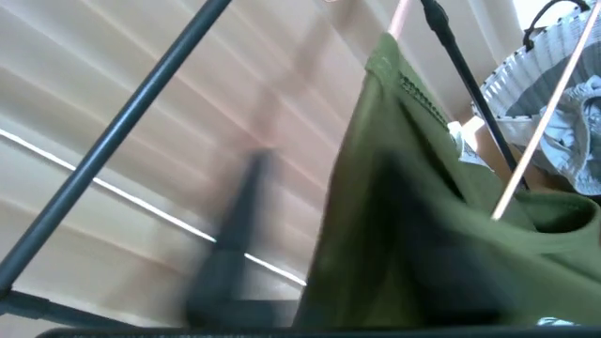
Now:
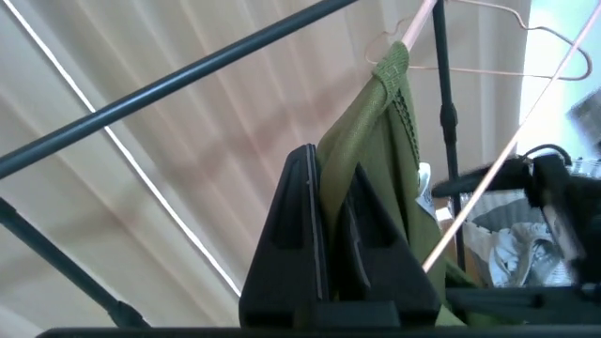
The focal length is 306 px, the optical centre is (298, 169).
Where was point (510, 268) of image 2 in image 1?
[567, 143]
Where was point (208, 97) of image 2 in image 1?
[186, 110]
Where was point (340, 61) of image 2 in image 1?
[299, 13]
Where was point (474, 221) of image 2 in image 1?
[507, 113]
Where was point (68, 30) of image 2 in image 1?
[18, 106]
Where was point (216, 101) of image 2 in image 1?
[196, 111]
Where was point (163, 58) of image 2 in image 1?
[124, 91]
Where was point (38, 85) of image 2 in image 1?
[20, 172]
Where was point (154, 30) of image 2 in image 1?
[101, 67]
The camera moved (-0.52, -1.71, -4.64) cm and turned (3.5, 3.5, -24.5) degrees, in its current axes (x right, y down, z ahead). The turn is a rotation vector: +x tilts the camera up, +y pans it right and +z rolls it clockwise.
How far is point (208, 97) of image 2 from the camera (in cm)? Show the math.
Same point in image 1: (186, 110)
Lens distortion: small
Without the rotation = (186, 110) rotated by (-3.5, -3.5, 24.5) degrees = (198, 82)
Parallax in y = 82 − 97 = -15 px
Pixels from centre = 82 − 169 = -87 px
Depth = (focal length × move down − pixels from centre × move ahead) ÷ parallax = (306 × (-1.71) − (-87) × (-4.64)) ÷ (-15) = (-523.26 − 403.68) ÷ (-15) = -926.94 ÷ (-15) = 61.8 cm
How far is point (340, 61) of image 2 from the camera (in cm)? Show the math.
Same point in image 1: (299, 13)
Lens distortion: small
Without the rotation = (299, 13) rotated by (-3.5, -3.5, 24.5) degrees = (340, 46)
Parallax in y = 46 − 61 = -15 px
Pixels from centre = 46 − 169 = -123 px
Depth = (focal length × move down − pixels from centre × move ahead) ÷ parallax = (306 × (-1.71) − (-123) × (-4.64)) ÷ (-15) = (-523.26 − 570.72) ÷ (-15) = -1093.98 ÷ (-15) = 72.9 cm
